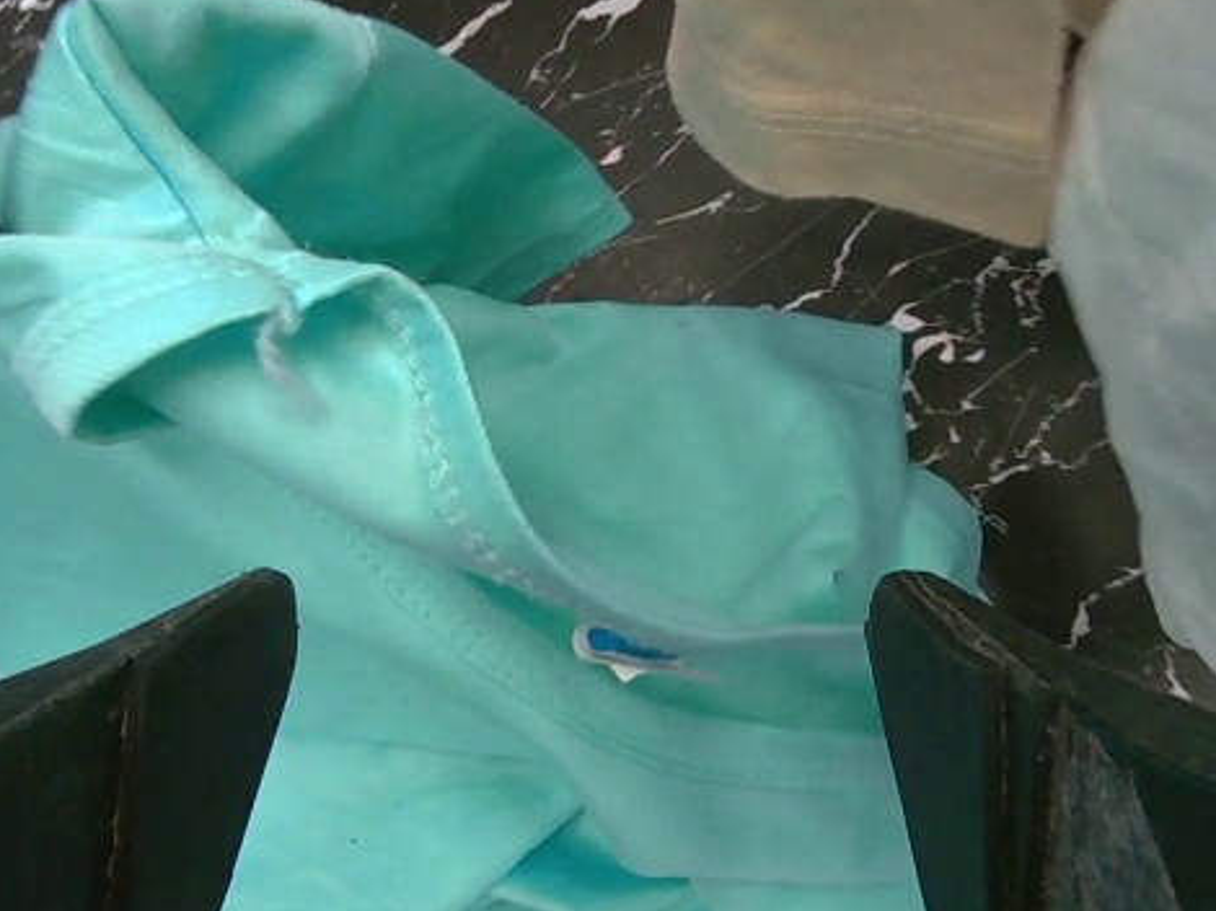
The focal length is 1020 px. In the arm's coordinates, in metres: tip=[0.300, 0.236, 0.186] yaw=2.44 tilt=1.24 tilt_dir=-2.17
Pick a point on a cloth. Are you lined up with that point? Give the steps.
Cloth: pixel (241, 353)
Where the gripper would land if it went straight down: (616, 613)
Gap right in the picture ~ -0.044 m
Gap up in the picture ~ 0.031 m
Picture right, in the arm's axes = (cos(yaw), sin(yaw)) = (cos(2.44), sin(2.44)) = (-0.764, 0.645)
Picture up, in the arm's axes = (-sin(yaw), cos(yaw)) = (-0.645, -0.764)
Move = gap right * picture right + gap up * picture up = -0.044 * (-0.764, 0.645) + 0.031 * (-0.645, -0.764) = (0.014, -0.052) m
New position = tip + move = (0.300, 0.236) + (0.014, -0.052) = (0.314, 0.184) m
Length of the move = sqrt(0.014**2 + (-0.052)**2) = 0.054 m
Lined up (within 0.02 m)? 0.054 >= 0.02, so no
